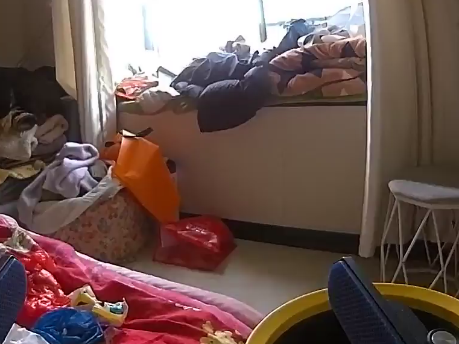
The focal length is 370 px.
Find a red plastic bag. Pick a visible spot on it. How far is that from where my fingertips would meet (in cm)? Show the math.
Where the fingertips would meet: at (182, 260), depth ≈ 12.9 cm
Red plastic bag: at (196, 242), depth ≈ 157.0 cm
Forward = object depth - fingertip depth = 157.0 - 12.9 = 144.1 cm
Right of the fingertips ≈ 7.3 cm
Down from the fingertips ≈ 32.8 cm
Distance = √(forward² + right² + down²) = √(144.1² + 7.3² + 32.8²) = 148.0 cm
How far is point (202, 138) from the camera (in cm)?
177.8
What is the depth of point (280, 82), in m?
1.496
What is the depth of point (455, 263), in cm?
102.4
